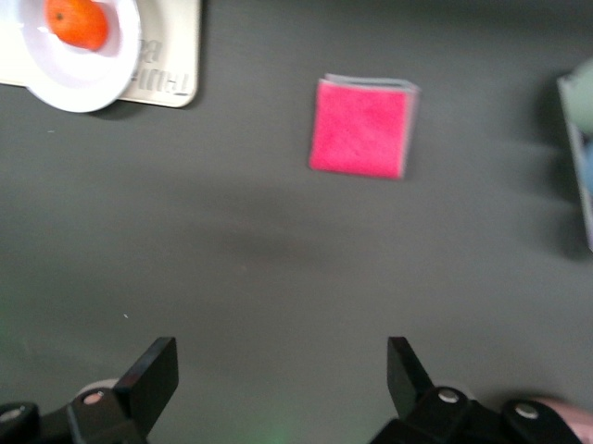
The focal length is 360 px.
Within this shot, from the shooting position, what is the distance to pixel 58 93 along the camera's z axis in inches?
21.23

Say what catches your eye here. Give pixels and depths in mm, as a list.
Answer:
- folded pink cloth (361,128): 457 mm

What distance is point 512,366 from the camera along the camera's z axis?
0.518 meters

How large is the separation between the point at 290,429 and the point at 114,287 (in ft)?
1.318

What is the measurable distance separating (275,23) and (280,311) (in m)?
0.416

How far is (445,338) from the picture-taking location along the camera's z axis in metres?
0.529

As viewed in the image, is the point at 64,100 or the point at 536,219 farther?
the point at 64,100

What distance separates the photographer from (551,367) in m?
0.507

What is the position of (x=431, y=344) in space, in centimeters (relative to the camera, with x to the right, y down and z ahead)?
(19.8, 18.2, 53.6)

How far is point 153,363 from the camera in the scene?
0.414ft

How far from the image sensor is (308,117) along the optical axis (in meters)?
0.483

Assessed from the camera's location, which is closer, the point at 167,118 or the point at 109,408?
the point at 109,408

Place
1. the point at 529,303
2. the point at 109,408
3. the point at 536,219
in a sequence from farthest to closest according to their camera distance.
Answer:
the point at 529,303 → the point at 536,219 → the point at 109,408

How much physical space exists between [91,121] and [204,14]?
24.5cm

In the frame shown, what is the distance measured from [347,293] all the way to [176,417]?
434mm

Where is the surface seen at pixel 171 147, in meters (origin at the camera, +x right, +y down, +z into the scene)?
(-0.191, -0.114, 0.537)

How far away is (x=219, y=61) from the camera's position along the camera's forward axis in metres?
0.488

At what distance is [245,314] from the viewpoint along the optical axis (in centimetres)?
59.0
